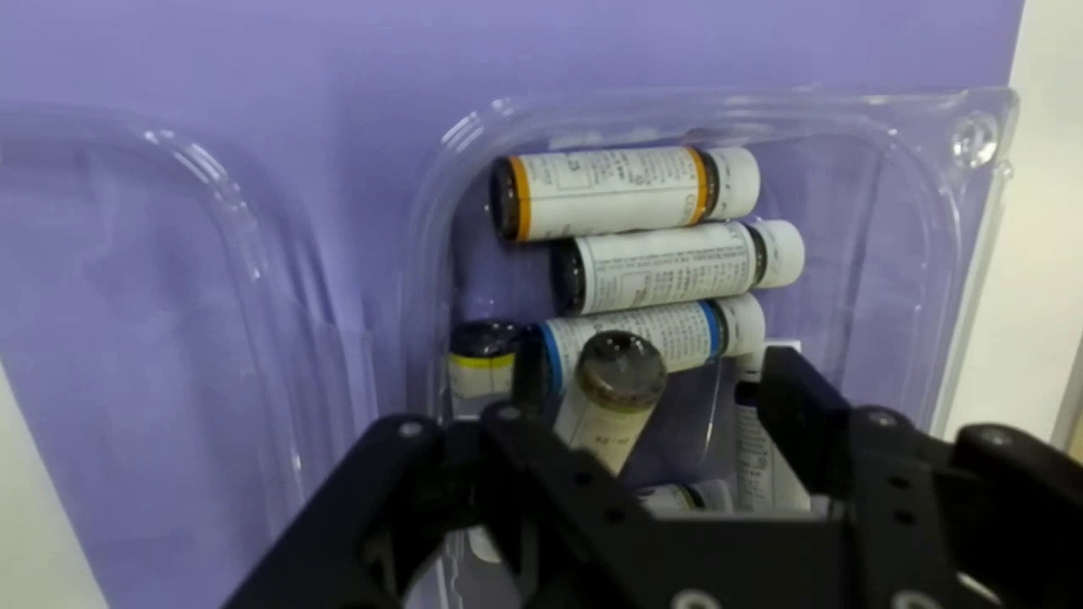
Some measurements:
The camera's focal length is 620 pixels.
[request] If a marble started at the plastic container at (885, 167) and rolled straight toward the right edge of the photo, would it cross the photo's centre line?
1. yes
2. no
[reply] 2. no
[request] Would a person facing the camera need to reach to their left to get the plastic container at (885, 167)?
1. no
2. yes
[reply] 2. yes
